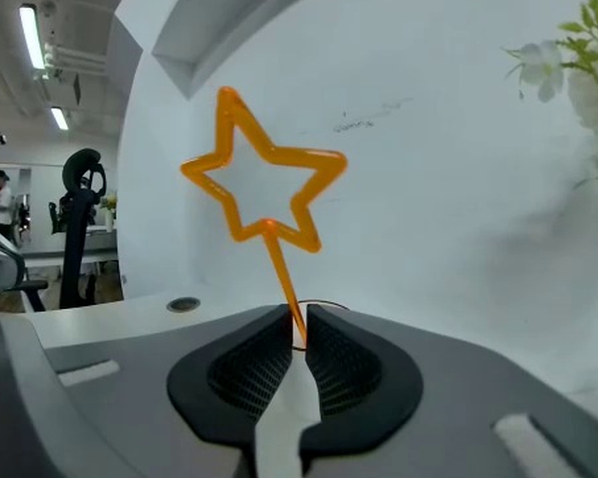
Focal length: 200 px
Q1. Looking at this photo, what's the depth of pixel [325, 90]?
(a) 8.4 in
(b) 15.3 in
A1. (a) 8.4 in

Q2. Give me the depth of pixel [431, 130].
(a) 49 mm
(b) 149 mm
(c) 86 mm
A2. (b) 149 mm

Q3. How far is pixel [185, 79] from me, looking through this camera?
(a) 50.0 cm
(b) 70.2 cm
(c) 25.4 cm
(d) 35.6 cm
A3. (a) 50.0 cm

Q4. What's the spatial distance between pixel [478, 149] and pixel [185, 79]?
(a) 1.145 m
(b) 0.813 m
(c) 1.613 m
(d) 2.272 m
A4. (b) 0.813 m

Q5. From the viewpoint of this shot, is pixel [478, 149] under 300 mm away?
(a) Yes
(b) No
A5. (a) Yes

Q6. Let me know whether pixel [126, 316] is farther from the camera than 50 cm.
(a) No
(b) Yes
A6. (a) No

